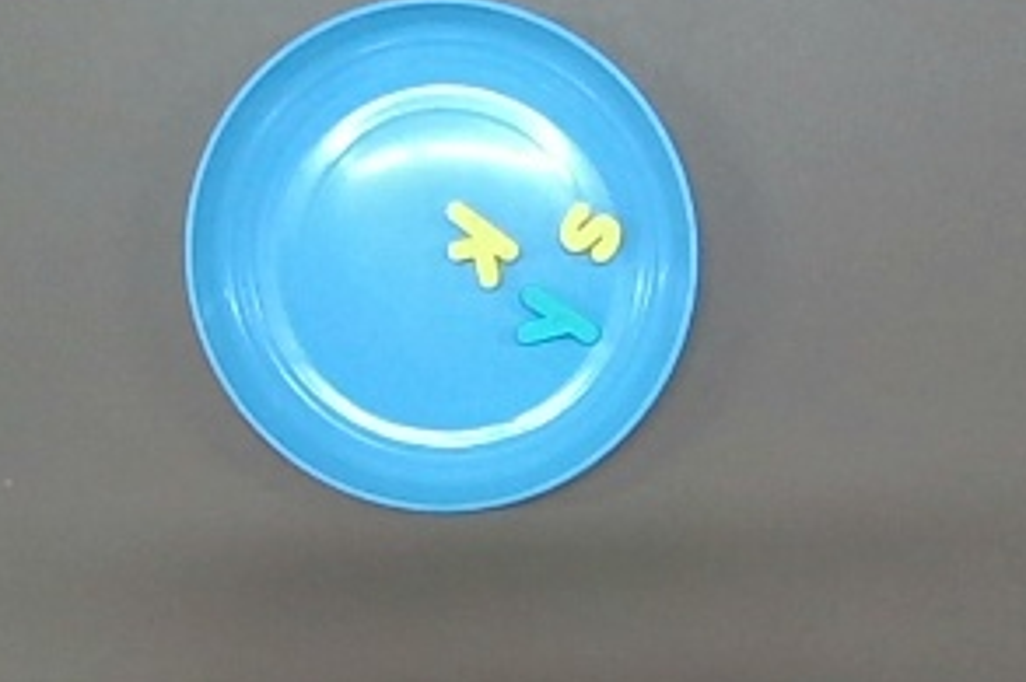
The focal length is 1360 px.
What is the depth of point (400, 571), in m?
0.57
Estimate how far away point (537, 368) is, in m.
0.55
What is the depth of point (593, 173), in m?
0.53
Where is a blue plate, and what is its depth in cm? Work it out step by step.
Position in the image: (442, 208)
Opposite edges: (187, 253), (695, 253)
Apparent size = 695 - 187 = 508 px
Real size ≈ 19.6 cm
Depth = focal length × real size / apparent size = 1360 × 19.6 / 508 = 52.5 cm
